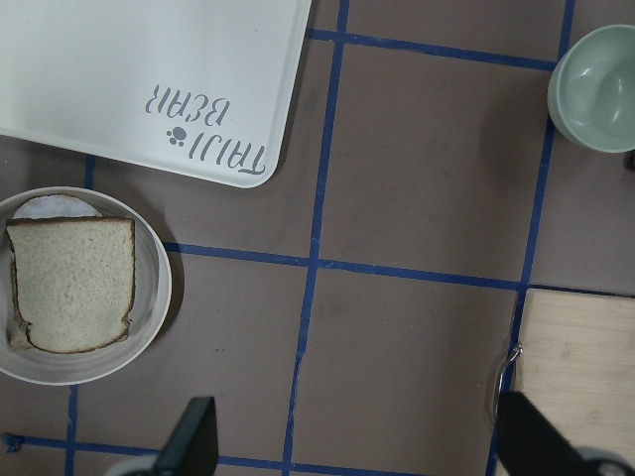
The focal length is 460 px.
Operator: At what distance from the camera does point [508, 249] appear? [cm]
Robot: about 50.9 centimeters
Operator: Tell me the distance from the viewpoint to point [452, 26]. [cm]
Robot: about 48.1 centimeters
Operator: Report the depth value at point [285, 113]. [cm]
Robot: about 47.8 centimeters
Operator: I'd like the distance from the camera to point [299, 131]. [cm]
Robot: about 48.8 centimeters
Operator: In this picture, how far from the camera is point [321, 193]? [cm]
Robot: about 49.6 centimeters
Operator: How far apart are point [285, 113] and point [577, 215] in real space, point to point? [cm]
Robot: about 33.8 centimeters
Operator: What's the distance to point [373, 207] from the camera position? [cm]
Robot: about 50.0 centimeters
